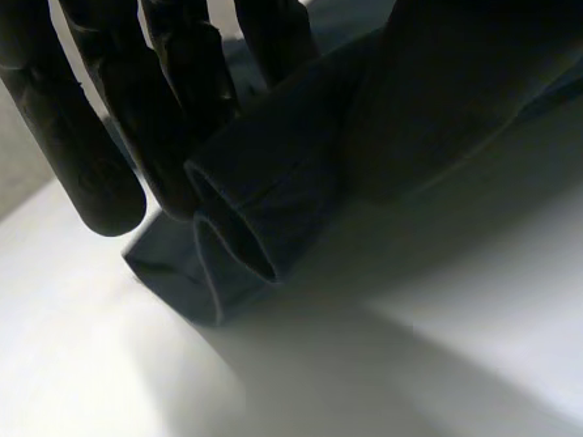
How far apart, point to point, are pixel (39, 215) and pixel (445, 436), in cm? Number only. 51.4
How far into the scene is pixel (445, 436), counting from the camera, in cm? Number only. 14.8
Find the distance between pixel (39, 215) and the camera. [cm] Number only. 54.4
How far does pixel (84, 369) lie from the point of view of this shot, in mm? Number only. 261
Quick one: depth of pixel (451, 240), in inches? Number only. 8.1
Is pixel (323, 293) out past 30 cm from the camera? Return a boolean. false
